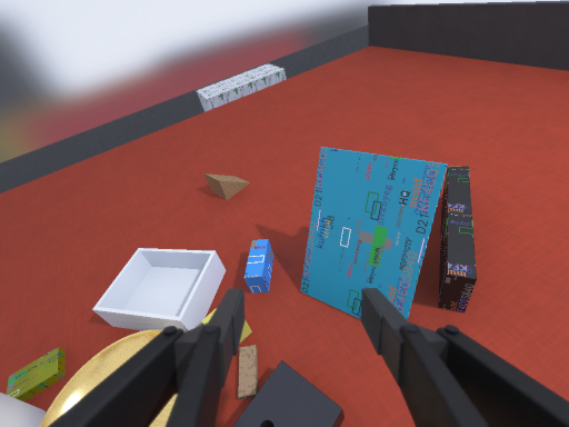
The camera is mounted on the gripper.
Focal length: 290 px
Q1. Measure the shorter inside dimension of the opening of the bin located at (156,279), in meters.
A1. 0.10m.

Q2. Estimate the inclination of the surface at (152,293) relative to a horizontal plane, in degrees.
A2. 0 degrees.

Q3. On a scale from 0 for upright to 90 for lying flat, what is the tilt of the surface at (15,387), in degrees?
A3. 90 degrees.

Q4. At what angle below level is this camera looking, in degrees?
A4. 40 degrees.

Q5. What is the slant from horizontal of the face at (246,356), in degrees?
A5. 0 degrees.

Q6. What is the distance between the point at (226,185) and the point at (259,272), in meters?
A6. 0.25m.

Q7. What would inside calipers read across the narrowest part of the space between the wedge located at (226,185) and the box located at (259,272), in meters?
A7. 0.18m.

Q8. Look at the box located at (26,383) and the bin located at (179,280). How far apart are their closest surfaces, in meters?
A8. 0.07m.

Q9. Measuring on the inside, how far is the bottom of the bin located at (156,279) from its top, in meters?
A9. 0.04m.

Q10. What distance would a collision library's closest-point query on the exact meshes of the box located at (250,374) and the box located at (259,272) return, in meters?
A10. 0.08m.

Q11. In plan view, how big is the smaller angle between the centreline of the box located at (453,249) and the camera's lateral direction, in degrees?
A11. 68 degrees.

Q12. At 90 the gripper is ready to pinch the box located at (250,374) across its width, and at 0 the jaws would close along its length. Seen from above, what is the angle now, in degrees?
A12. 85 degrees.

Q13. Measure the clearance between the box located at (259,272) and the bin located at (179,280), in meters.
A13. 0.05m.

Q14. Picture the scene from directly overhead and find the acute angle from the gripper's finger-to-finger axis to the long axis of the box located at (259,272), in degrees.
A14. 85 degrees.

